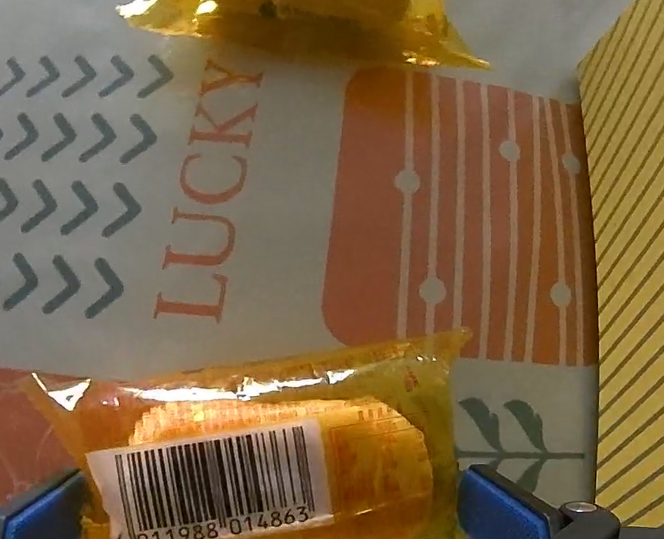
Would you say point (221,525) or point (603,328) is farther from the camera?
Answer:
point (603,328)
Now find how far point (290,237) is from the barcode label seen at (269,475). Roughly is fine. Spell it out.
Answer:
seventy-nine millimetres
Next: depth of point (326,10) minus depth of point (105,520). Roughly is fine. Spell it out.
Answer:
sixty-five millimetres
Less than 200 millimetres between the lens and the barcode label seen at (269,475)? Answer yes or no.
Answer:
yes
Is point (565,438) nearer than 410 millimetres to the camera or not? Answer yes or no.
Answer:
yes
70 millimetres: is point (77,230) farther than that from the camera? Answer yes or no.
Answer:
yes
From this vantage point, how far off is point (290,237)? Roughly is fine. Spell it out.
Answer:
one hundred seventy-two millimetres
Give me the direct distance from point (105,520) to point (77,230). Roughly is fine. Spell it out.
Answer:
ninety-two millimetres
